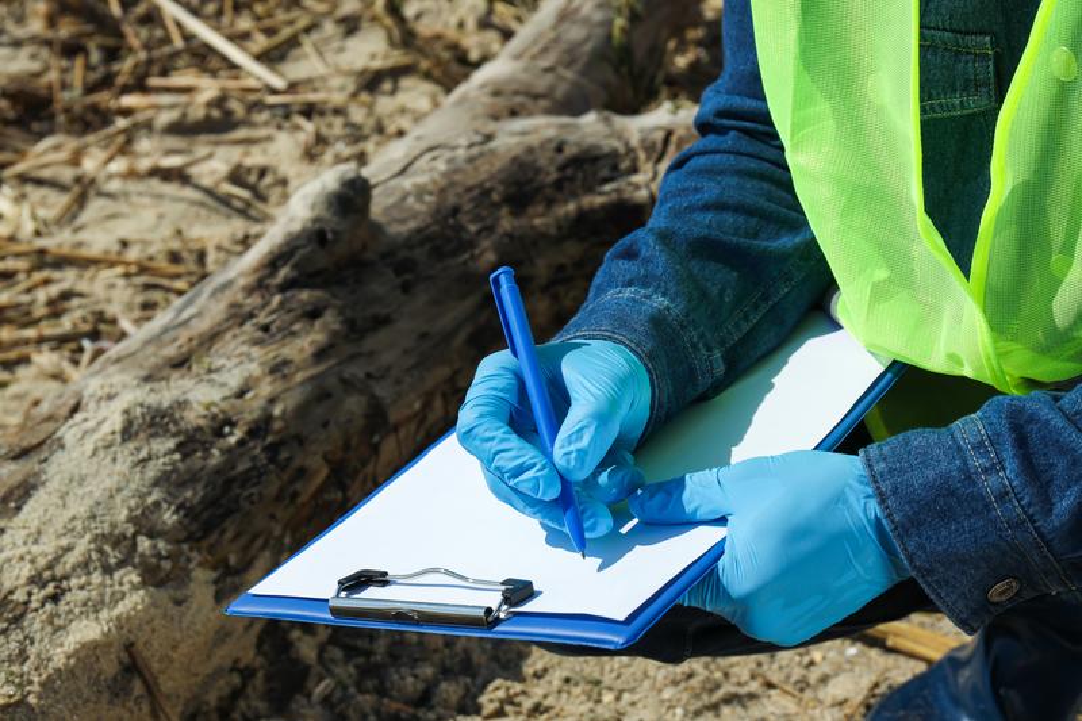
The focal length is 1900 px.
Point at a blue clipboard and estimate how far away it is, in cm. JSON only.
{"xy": [544, 621], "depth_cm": 85.0}
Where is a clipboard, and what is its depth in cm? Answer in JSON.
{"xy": [507, 603], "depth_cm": 86.9}
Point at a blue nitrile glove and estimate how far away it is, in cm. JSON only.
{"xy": [783, 540], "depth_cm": 89.7}
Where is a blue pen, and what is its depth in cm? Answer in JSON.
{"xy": [534, 386], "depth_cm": 91.8}
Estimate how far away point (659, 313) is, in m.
1.009
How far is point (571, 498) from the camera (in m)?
0.900
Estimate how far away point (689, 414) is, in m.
1.019
